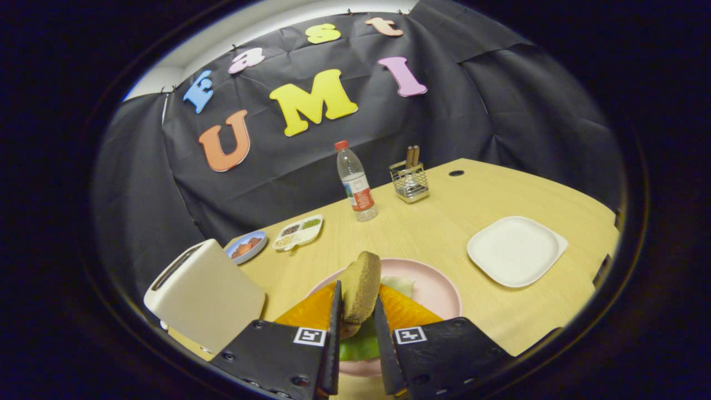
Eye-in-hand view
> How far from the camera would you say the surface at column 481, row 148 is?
803 millimeters
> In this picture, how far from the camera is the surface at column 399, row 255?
289 millimeters
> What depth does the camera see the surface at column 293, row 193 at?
791 millimeters
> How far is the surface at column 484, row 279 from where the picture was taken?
169 millimeters
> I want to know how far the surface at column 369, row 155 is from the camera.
794 millimeters
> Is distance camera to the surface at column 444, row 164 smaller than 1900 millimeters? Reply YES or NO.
YES
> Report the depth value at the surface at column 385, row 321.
79 millimeters
